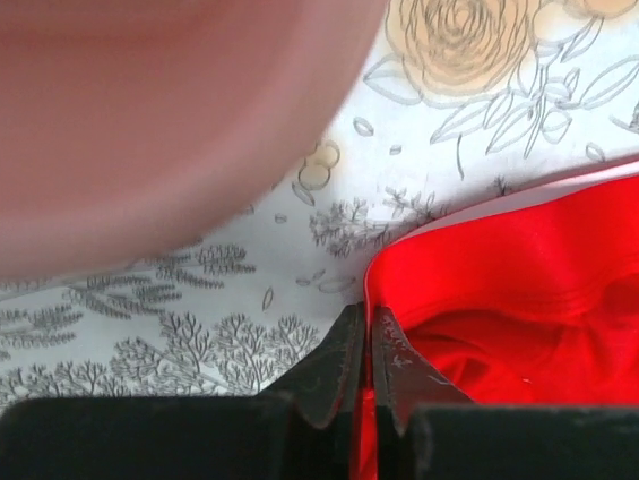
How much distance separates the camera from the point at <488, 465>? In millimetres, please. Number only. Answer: 30
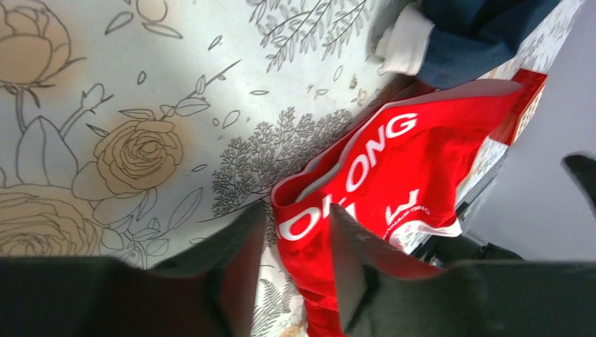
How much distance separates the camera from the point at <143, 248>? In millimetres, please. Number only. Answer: 114
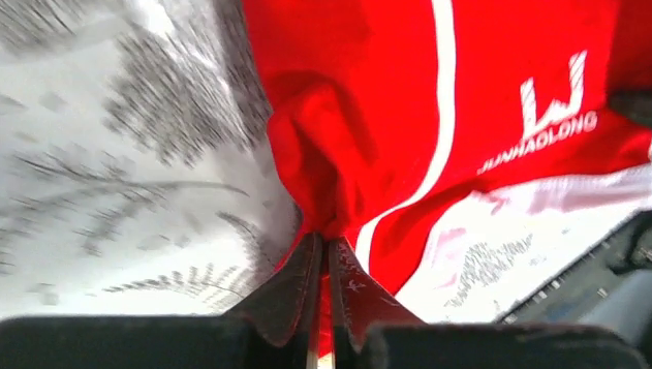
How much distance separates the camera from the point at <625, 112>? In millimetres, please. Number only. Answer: 188
